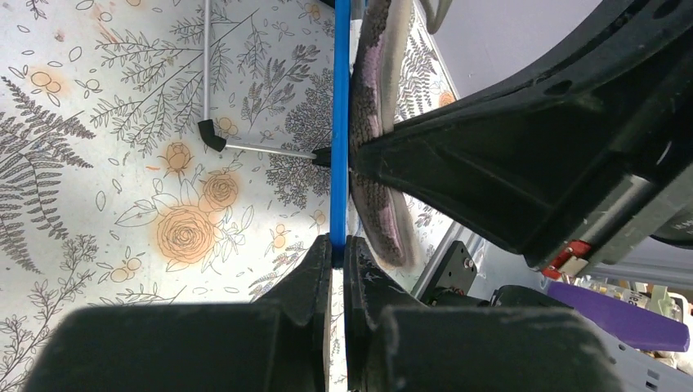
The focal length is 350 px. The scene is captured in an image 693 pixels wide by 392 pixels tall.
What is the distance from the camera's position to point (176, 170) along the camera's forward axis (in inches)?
9.80

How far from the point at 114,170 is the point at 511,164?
23.2 cm

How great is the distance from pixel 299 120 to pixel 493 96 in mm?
208

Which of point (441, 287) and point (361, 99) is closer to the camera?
point (361, 99)

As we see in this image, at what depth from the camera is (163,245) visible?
24.4 centimetres

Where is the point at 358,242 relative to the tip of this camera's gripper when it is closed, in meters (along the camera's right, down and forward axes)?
(0.006, -0.003, -0.022)

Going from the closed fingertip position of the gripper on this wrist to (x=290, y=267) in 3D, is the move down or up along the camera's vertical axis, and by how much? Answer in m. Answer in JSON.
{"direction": "down", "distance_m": 0.041}

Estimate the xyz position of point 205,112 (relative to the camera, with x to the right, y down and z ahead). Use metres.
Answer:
(-0.107, -0.066, 0.262)

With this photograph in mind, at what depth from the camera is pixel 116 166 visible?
225 millimetres

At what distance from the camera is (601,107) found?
115 mm

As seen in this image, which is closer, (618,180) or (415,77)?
(618,180)

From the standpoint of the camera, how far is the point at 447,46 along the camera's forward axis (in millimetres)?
491

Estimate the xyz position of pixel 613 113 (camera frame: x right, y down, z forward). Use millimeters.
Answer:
(87, -29, 114)

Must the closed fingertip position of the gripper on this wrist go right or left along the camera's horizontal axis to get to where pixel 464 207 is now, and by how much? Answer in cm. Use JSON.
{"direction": "right", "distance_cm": 5.1}

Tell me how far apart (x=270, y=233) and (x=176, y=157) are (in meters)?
0.10

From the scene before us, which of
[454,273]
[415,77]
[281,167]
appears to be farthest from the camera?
[454,273]

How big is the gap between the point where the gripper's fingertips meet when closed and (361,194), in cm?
2.5

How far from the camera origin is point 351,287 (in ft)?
0.29

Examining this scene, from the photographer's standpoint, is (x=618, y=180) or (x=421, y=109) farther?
(x=421, y=109)

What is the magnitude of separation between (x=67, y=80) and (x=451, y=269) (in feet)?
1.40

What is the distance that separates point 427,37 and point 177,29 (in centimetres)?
30.9

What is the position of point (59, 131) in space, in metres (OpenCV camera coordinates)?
(-0.171, -0.040, 0.206)

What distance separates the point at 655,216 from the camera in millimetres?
115

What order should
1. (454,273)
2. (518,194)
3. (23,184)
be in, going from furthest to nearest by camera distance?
(454,273) > (23,184) > (518,194)

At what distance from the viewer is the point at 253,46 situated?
11.31 inches

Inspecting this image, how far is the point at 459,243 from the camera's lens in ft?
1.54

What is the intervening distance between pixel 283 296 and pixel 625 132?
0.385 ft
